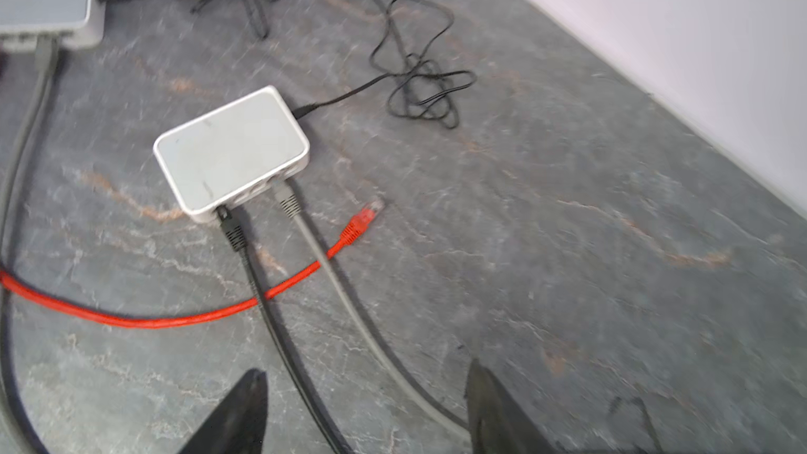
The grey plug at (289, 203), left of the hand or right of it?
left
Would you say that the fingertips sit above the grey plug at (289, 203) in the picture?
no
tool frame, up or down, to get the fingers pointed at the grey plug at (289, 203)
down
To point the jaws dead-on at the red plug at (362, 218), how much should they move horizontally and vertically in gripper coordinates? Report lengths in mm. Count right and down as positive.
(-1, 61)
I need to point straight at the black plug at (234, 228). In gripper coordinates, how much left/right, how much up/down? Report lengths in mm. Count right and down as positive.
(-97, 57)
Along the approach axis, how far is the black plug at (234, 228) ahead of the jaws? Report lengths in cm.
16.3
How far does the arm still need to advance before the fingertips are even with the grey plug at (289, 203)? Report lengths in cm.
18.4
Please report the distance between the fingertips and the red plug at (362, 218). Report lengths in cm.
19.3
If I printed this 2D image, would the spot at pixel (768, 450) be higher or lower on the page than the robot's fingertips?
lower
